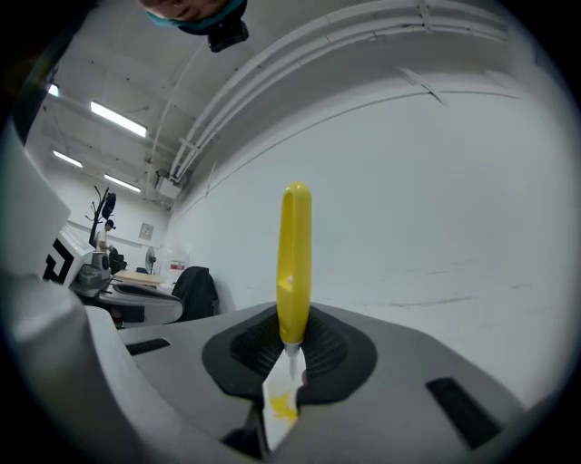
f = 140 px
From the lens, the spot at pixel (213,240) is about 125.7 centimeters away.
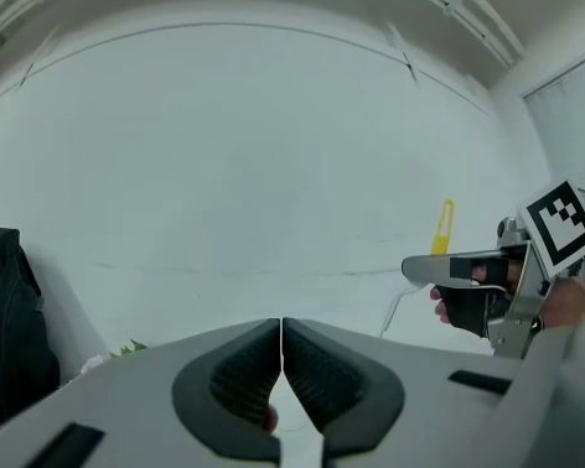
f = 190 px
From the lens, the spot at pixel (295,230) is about 55.4 centimeters away.
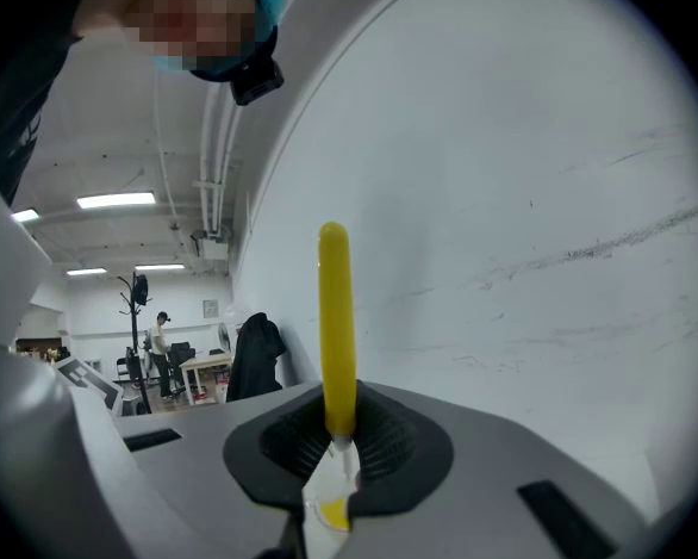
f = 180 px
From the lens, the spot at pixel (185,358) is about 242.5 centimeters away.
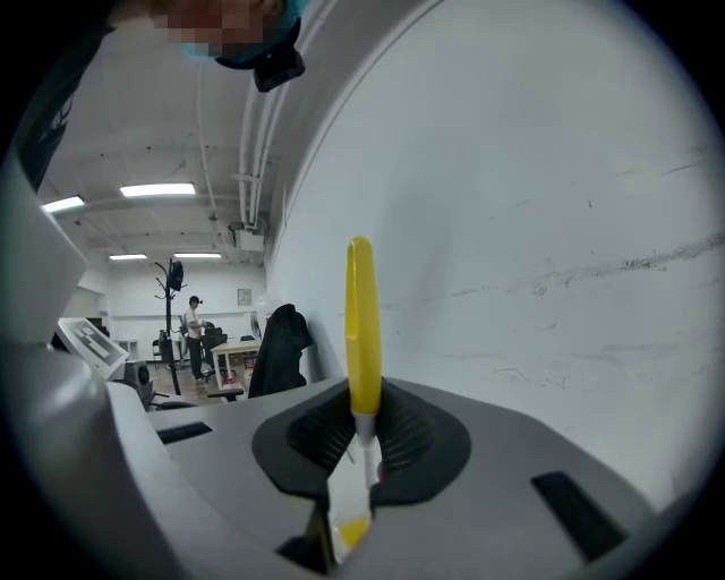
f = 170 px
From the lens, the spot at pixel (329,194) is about 80.0 centimeters away.
